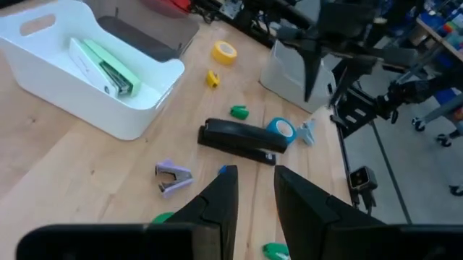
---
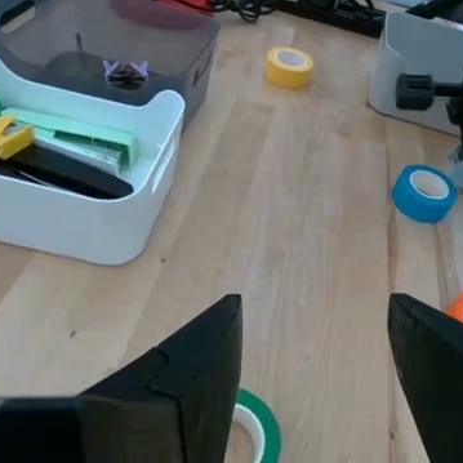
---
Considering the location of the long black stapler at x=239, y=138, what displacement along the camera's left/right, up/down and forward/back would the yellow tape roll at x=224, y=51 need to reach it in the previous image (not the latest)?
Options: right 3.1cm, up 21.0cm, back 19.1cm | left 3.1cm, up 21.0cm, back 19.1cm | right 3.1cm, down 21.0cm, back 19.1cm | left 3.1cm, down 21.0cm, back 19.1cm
right 3.1cm, down 21.0cm, back 19.1cm
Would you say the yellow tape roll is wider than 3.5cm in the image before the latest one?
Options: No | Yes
Yes
